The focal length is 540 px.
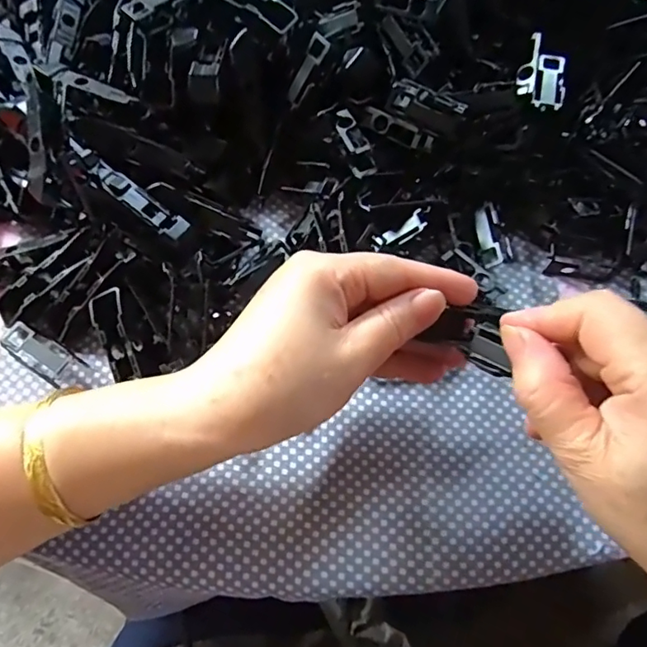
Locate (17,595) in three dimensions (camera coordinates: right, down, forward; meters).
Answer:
(-0.548, 0.488, 0.962)

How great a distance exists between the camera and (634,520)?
0.17 meters

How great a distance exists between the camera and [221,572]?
0.24 meters

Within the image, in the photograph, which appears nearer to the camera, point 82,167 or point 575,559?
point 575,559

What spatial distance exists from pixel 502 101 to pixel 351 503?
0.719ft

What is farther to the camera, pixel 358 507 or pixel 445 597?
pixel 445 597

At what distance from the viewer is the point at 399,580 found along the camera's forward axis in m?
0.24

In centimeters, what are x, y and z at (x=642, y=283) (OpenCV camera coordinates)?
(17.8, -2.2, 30.0)

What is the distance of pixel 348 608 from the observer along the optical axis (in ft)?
1.70

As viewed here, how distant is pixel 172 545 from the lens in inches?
9.79

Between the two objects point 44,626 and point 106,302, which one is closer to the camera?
point 106,302

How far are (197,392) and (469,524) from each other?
143mm

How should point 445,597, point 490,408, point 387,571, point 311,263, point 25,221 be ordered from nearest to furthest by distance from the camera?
1. point 311,263
2. point 387,571
3. point 490,408
4. point 25,221
5. point 445,597

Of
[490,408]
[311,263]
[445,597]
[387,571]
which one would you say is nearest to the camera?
[311,263]

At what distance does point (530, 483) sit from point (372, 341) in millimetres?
120

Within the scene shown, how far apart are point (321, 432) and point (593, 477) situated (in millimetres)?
127

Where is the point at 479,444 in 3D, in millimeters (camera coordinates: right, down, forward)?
(77, 60, 266)

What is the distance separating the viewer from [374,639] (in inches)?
20.03

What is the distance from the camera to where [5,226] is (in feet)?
1.04

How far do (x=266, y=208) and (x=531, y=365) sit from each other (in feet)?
0.62

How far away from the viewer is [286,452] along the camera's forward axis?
0.26 m

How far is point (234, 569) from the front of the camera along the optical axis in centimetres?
24.4

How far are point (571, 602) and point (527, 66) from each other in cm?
54.6
